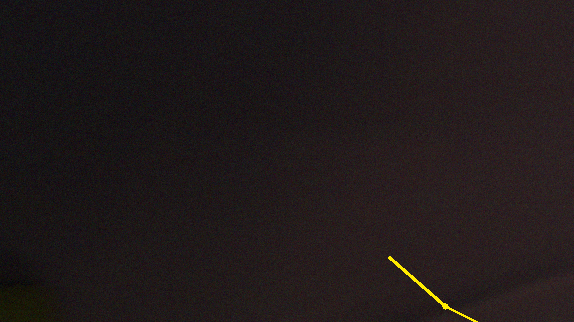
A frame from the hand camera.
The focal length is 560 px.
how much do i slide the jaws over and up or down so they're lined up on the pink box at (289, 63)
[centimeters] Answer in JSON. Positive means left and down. {"left_cm": 0.7, "down_cm": -3.4}
